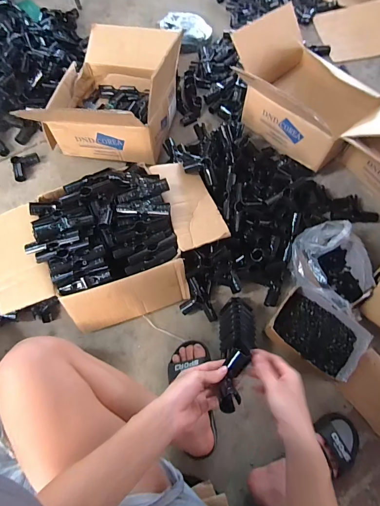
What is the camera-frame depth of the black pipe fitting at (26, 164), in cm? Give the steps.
Edge pixels: (12, 168), (40, 161)
Actual size parallel to the image plane: about 9.0 cm
Size in pixels = sqrt((40 - 12)^2 + (168 - 161)^2) = 29 px
Focal length: about 310 px
Distance = focal length * actual size / size in pixels = 310 * 9.0 / 29 = 96.2 cm
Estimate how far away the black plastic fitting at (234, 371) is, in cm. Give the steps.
Edge pixels: (240, 349), (225, 413)
Actual size parallel to the image plane: about 11.2 cm
Size in pixels = sqrt((240 - 225)^2 + (413 - 349)^2) = 66 px
Distance = focal length * actual size / size in pixels = 310 * 11.2 / 66 = 52.6 cm
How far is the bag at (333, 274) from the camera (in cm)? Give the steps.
Edge pixels: (346, 220), (346, 313)
Actual size parallel to the image plane: about 24.2 cm
Size in pixels = 313 - 220 = 93 px
Distance = focal length * actual size / size in pixels = 310 * 24.2 / 93 = 80.7 cm
